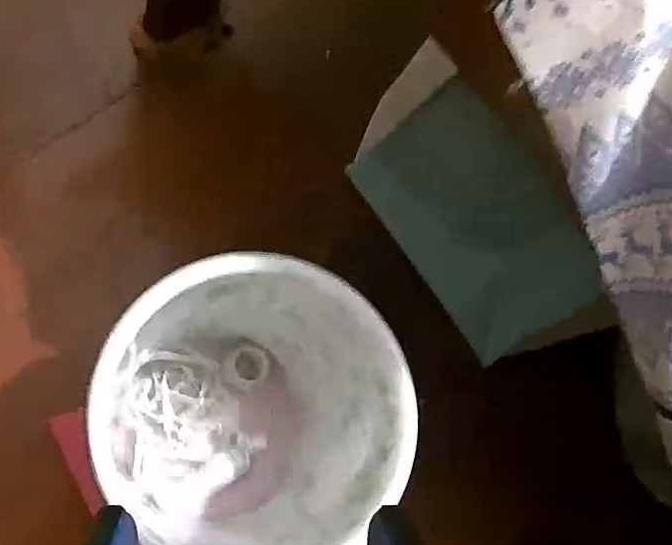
Q1. please estimate depth for the round white plastic bin seen at 255,426
A1. 47.3 centimeters

Q2. Depth reading at the spot at 50,397?
A2. 45.0 centimeters

Q3. What is the depth value of the brown wooden floor seen at 14,143?
A3. 49.2 centimeters

Q4. So how far away from us is the spot at 449,192 in this picture?
A4. 52.8 centimeters

Q5. How far is the spot at 308,221 from me, looking through this camera?
A5. 57.8 centimeters

Q6. Please determine whether the spot at 413,38 is closer to the camera than the spot at 38,439. Write 1 for yes and 0 for no.
A6. 0

Q7. Compare the depth of the spot at 201,438 and the spot at 451,333. Which is farther?
A7. The spot at 451,333

Q8. Estimate the distance that separates the round white plastic bin seen at 255,426 and the brown wooden floor seen at 14,143.
A8. 33.2 centimeters

